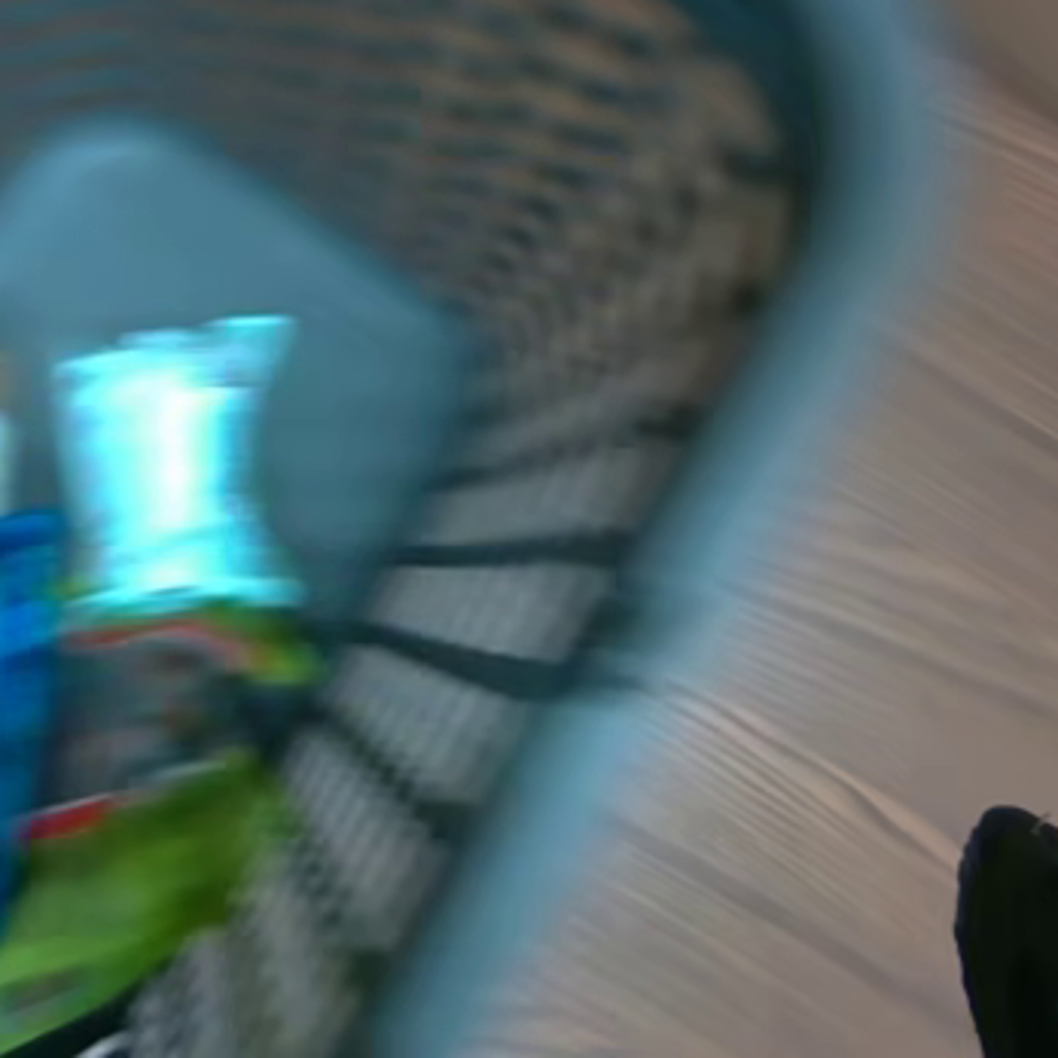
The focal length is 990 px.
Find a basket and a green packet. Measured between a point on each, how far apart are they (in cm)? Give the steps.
Basket: at (553, 169), depth ~ 29.9 cm
Green packet: at (132, 879), depth ~ 39.2 cm
Gap in the image plane ~ 29.4 cm
Depth gap = 39.2 - 29.9 = 9.3 cm
Distance = sqrt(gap in the image plane**2 + depth gap**2) = sqrt(29.4**2 + 9.3**2) = 30.8 cm
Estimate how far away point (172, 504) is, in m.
0.389
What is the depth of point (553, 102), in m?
0.277
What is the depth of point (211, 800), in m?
0.405
